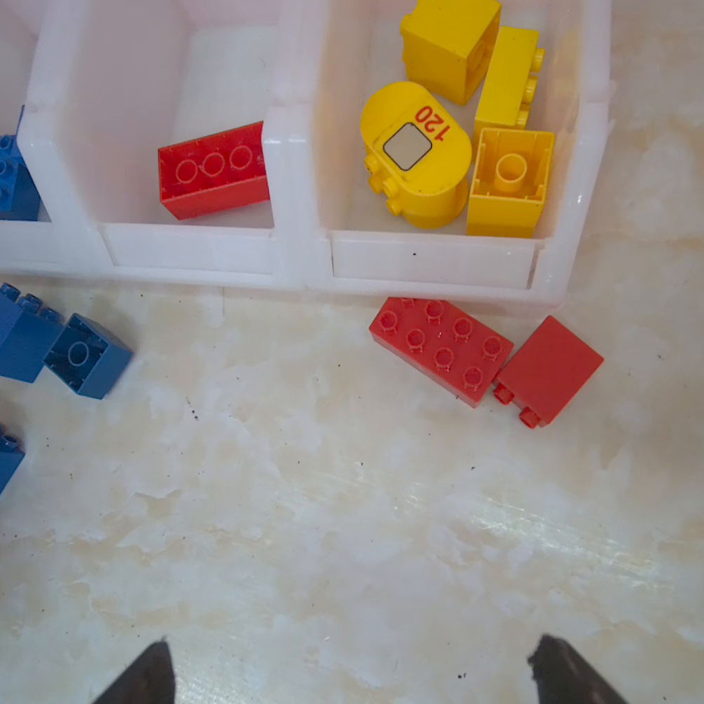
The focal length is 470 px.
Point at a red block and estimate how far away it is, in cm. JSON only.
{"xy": [448, 346], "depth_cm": 22.8}
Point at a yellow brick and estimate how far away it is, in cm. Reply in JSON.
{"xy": [448, 31], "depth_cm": 23.2}
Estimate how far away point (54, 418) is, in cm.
28.3
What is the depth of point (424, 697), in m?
0.22
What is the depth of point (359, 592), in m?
0.24
